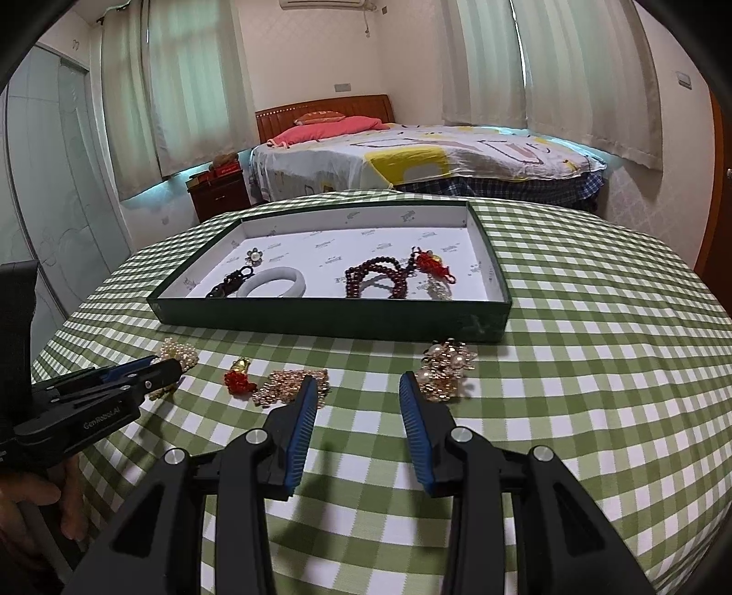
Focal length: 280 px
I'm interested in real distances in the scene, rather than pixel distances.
The distance separating the spot at <293, 111> and the spot at <565, 470> is roughly 280.8 centimetres.
The distance separating the spot at <184, 265> and the spot at <307, 490> is roughly 29.1 centimetres.
The distance separating the spot at <186, 239> and the spot at <198, 117> is roughly 212.7 centimetres.
In camera coordinates, the spot at <353, 120> has a depth of 191.6 centimetres.
In camera coordinates, the spot at <307, 490> has a depth of 11.9 centimetres.
From where the picture was taken, the spot at <186, 239> is about 50.1 centimetres away.
The estimated depth of the spot at <198, 117> from the camera is 165.0 centimetres.
